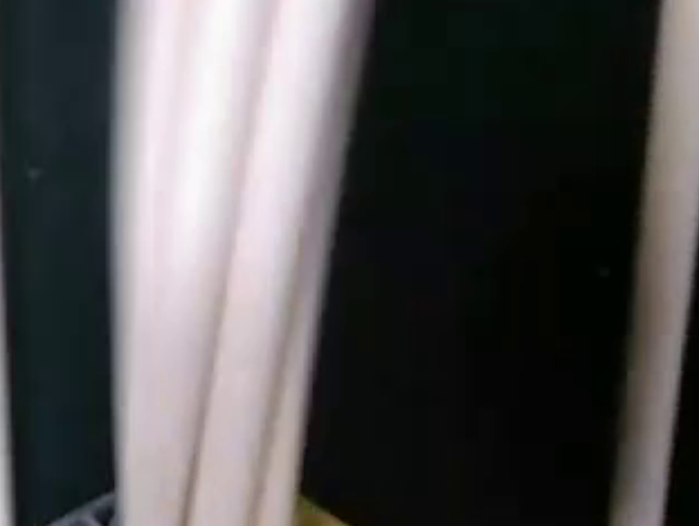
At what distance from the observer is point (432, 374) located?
0.144 meters

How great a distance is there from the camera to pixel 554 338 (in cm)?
14.4

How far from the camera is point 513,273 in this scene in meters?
0.139

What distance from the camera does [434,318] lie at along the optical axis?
0.140 metres

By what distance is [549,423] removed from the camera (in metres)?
0.149

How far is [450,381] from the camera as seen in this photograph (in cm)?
14.4
